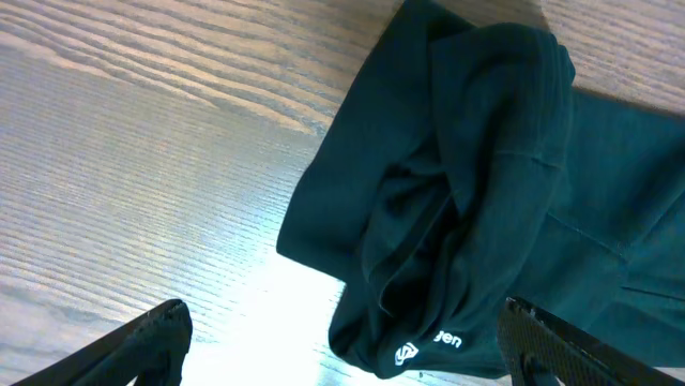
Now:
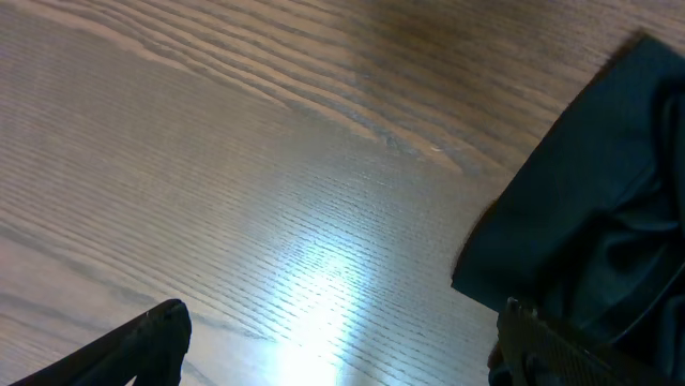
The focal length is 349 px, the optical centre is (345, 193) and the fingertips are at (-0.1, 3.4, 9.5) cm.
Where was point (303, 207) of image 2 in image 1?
[241, 205]
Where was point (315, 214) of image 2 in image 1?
[254, 212]
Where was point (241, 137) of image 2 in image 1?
[171, 140]
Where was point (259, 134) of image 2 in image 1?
[189, 135]
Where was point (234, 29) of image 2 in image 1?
[151, 29]
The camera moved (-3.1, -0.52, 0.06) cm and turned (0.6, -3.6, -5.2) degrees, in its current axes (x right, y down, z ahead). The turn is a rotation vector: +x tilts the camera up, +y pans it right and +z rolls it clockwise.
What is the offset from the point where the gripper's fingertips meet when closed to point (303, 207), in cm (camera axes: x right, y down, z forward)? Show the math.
Match in image 1: (241, 205)
Lens distortion: small
Without the rotation = (241, 205) rotated by (-0.6, 3.6, 5.2) degrees = (264, 200)
Parallax in x = 264 - 303 = -39 px
Pixels from centre = 264 - 345 = -81 px
Depth = (focal length * move right - pixels from centre * move ahead) / parallax = (349 * (-3.1) - (-81) * 0.06) / (-39) = (-1081.9 - (-4.86)) / (-39) = -1077.04 / (-39) = 27.6 cm
Right of the camera = (x - centre x) * depth / focal length = (303 - 345) * 27.6 / 349 = -3.3 cm
Down from the camera = (y - centre y) * depth / focal length = (207 - 193) * 27.6 / 349 = 1.1 cm
Offset = (right, down, depth) - fingertips = (-3.3, 1.1, 27.6) - (-0.1, 3.4, 9.5) = (-3.2, -2.3, 18.1) cm
If I closed now, would that point be between the fingertips? no
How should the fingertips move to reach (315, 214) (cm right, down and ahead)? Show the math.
Match in image 1: (254, 212)
Lens distortion: small
Without the rotation = (254, 212) rotated by (-0.6, 3.6, 5.2) degrees = (276, 208)
Parallax in x = 276 - 315 = -39 px
Pixels from centre = 276 - 345 = -69 px
Depth = (focal length * move right - pixels from centre * move ahead) / parallax = (349 * (-3.1) - (-69) * 0.06) / (-39) = (-1081.9 - (-4.14)) / (-39) = -1077.76 / (-39) = 27.6 cm
Right of the camera = (x - centre x) * depth / focal length = (315 - 345) * 27.6 / 349 = -2.4 cm
Down from the camera = (y - centre y) * depth / focal length = (214 - 193) * 27.6 / 349 = 1.7 cm
Offset = (right, down, depth) - fingertips = (-2.4, 1.7, 27.6) - (-0.1, 3.4, 9.5) = (-2.3, -1.7, 18.1) cm
If I closed now, would that point be between the fingertips? no
